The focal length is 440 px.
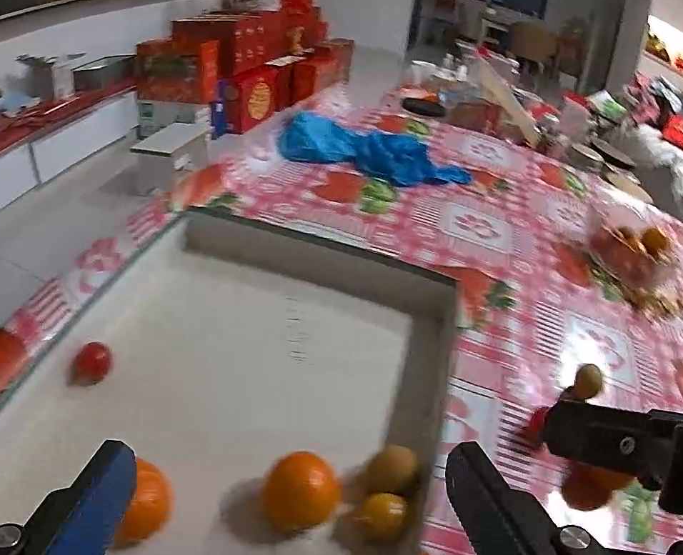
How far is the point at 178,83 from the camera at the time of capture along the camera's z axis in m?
1.684

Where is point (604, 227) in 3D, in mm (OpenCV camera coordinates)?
(274, -58, 401)

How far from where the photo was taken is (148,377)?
0.235 meters

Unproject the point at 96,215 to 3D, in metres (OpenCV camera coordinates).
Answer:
(-0.827, -0.232, 1.332)

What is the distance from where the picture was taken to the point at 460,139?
0.646m

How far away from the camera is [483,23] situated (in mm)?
4312

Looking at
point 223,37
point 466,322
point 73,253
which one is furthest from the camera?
point 223,37

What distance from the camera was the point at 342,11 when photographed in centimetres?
402.9

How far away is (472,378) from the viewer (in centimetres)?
27.8

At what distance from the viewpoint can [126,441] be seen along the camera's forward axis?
0.200 meters

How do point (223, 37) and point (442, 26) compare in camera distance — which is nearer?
point (223, 37)

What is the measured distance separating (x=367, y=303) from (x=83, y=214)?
54.18 inches

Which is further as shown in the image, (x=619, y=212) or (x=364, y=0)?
(x=364, y=0)

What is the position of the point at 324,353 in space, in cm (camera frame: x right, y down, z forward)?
(-1.0, 4.7, 27.1)

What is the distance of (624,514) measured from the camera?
20.5 cm

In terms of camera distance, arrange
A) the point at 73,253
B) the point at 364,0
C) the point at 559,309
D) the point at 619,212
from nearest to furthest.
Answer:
1. the point at 559,309
2. the point at 619,212
3. the point at 73,253
4. the point at 364,0

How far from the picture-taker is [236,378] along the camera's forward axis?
9.66 inches

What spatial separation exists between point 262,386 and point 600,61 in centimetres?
555.4

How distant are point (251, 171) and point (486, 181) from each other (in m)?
0.297

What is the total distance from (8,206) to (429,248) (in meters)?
1.607

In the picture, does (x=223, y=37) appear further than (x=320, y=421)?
Yes

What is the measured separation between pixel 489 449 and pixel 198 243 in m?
0.255

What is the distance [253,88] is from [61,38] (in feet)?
3.118
